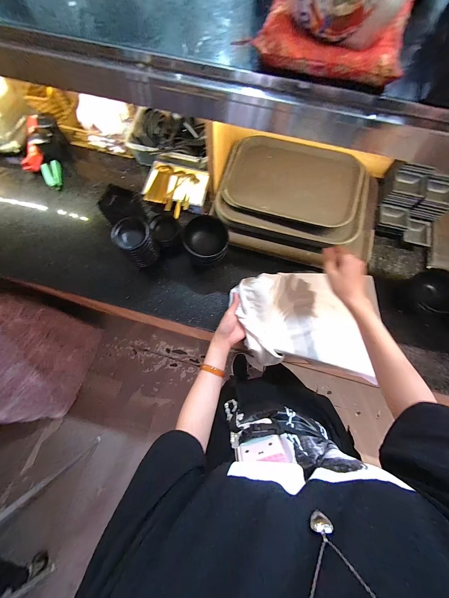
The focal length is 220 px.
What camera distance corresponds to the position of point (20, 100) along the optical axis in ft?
2.06

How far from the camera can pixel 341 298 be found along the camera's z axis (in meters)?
0.44

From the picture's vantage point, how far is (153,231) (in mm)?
567

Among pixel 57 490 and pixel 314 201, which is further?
pixel 57 490

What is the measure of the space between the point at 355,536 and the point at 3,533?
1.36 meters

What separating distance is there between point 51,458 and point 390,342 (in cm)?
170.9

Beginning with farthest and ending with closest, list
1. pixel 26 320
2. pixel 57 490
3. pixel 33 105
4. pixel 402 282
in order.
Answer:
pixel 57 490 → pixel 26 320 → pixel 33 105 → pixel 402 282

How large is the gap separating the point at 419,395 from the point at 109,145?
952 millimetres

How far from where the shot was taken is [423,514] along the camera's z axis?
0.19 meters

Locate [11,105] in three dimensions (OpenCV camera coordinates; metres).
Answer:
(-0.607, -0.554, 0.617)

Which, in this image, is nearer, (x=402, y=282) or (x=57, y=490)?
(x=402, y=282)

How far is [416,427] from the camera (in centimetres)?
30.9

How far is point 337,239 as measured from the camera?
1.854 feet

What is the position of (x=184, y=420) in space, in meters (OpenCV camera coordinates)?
(-0.075, 0.227, 0.403)

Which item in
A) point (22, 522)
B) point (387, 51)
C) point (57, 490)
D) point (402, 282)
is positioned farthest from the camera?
point (57, 490)

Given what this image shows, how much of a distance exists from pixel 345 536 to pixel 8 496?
5.729 feet

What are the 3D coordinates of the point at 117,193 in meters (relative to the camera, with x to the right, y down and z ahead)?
(-0.261, -0.258, 0.529)

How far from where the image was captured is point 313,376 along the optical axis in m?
1.29

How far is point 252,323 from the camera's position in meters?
0.53

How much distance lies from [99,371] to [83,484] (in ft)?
1.83

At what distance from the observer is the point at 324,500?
0.21 meters

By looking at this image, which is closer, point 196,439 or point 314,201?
point 196,439

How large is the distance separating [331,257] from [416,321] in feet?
1.06
